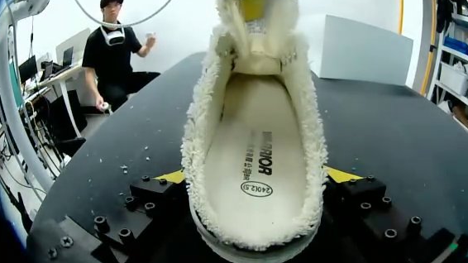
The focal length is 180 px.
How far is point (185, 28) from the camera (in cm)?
126.5
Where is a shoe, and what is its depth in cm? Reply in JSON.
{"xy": [265, 188], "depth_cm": 8.8}
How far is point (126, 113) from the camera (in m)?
0.20
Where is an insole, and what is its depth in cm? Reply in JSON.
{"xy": [255, 174], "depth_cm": 9.9}
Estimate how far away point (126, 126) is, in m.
0.17
